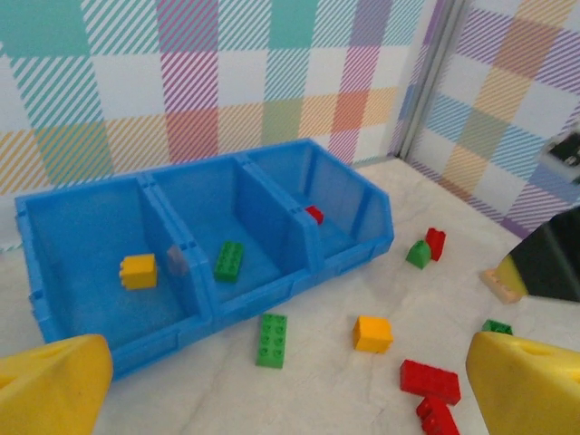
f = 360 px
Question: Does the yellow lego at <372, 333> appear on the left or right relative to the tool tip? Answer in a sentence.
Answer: I'd say right.

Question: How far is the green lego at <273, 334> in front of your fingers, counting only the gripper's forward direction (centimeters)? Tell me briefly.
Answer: Approx. 26 centimetres.

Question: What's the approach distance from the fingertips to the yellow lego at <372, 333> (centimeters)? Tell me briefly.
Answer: 26 centimetres in the pointing direction.

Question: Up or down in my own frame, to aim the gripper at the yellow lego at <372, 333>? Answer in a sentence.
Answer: The gripper should go down.

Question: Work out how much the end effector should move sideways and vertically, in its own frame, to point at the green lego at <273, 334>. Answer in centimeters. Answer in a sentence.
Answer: Move the gripper 1 centimetre to the left and 25 centimetres down.

